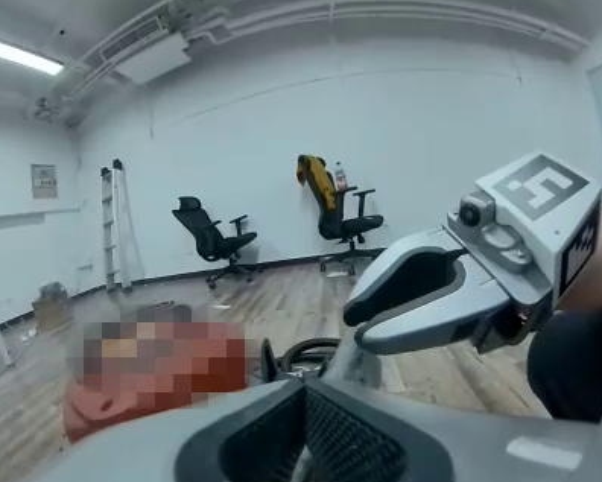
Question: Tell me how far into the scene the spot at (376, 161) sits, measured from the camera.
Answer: About 2.38 m

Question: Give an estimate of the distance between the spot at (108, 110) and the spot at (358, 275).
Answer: About 4.35 m

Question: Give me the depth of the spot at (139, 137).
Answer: About 2.75 m

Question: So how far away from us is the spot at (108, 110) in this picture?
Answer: About 2.79 m

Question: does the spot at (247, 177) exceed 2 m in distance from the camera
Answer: Yes

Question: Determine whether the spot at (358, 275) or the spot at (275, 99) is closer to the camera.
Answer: The spot at (358, 275)

